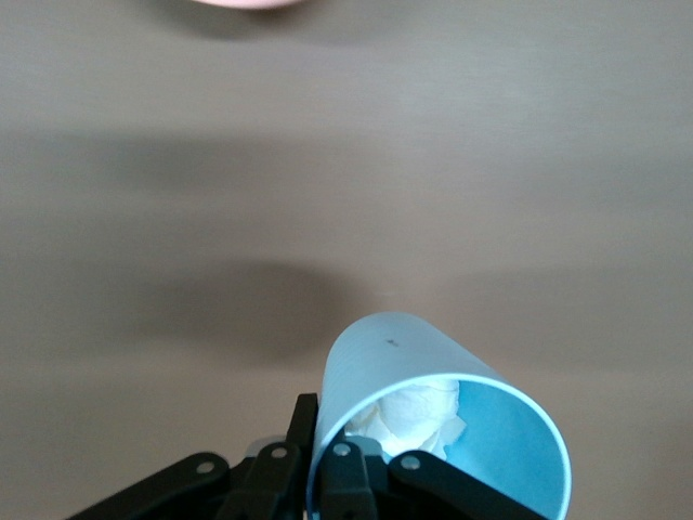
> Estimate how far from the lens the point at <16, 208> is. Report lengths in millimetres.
Close to 243 mm.
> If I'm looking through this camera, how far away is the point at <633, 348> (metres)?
0.294 m, roughly.
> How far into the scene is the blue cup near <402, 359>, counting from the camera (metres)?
0.140 m or so.
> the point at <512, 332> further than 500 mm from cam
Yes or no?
No
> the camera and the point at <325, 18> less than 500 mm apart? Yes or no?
Yes
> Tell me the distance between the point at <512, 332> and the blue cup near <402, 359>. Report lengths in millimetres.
The distance is about 174 mm.
